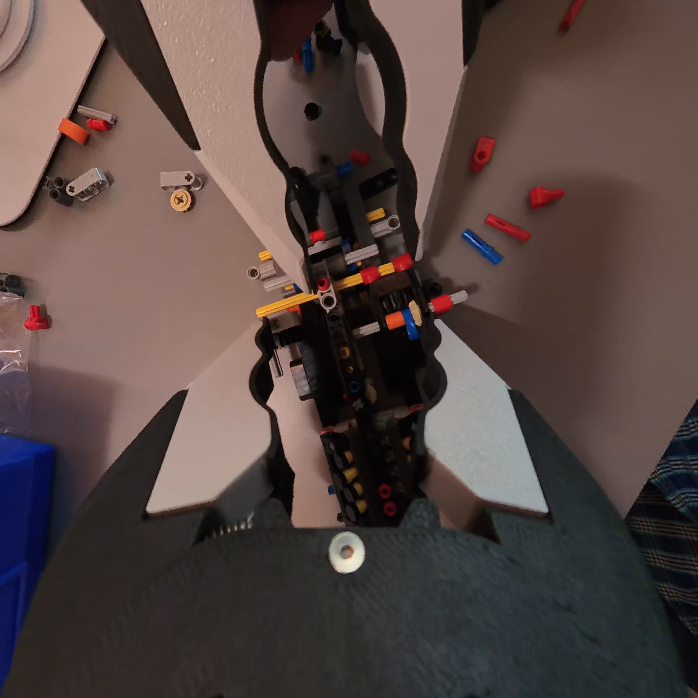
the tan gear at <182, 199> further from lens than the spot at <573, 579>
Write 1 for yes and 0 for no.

1

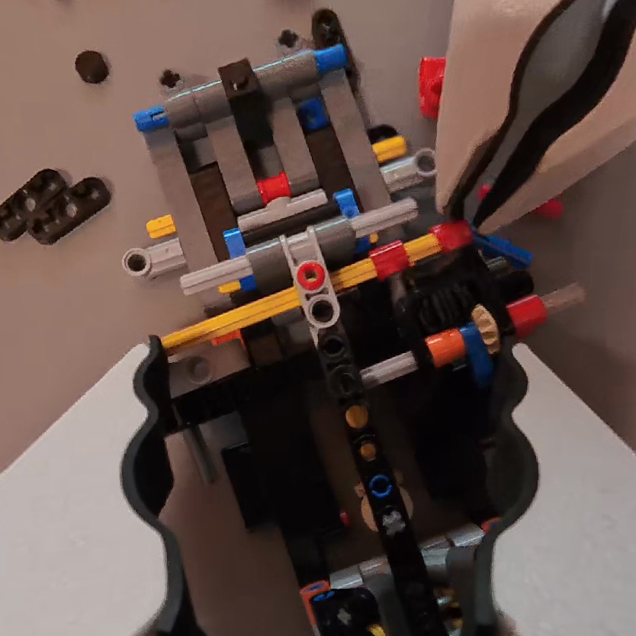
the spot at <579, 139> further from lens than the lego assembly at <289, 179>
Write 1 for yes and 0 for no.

0

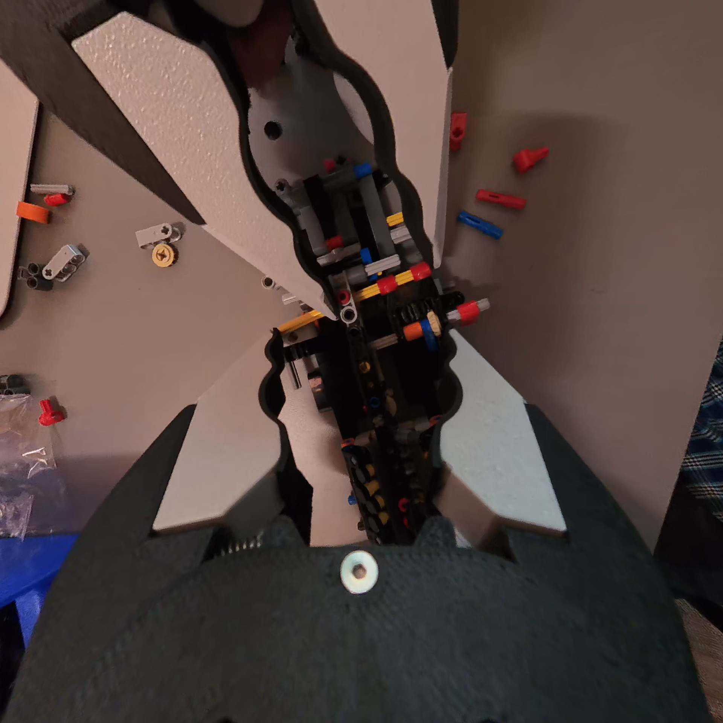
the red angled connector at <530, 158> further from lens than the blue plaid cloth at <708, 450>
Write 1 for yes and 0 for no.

0

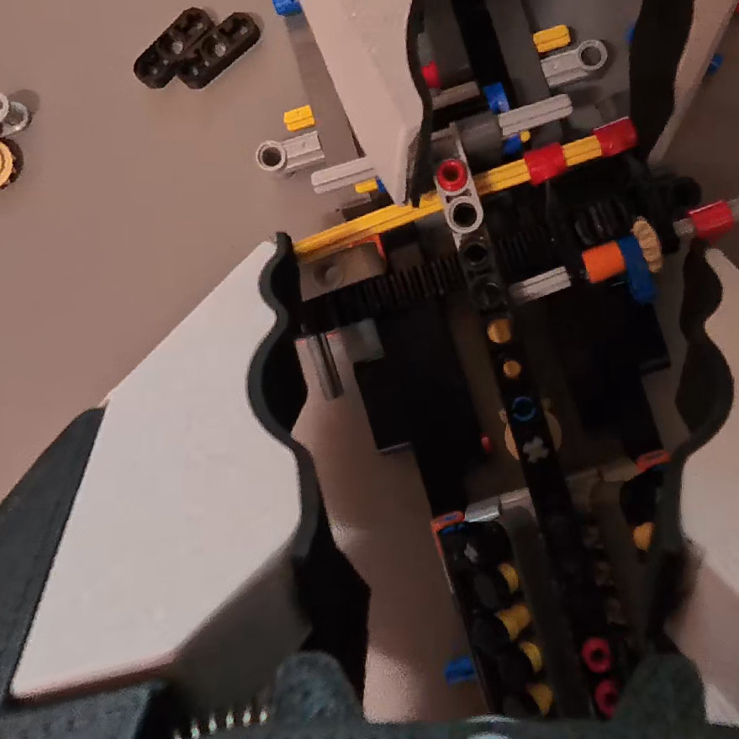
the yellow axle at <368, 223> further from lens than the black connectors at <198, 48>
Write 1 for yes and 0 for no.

0

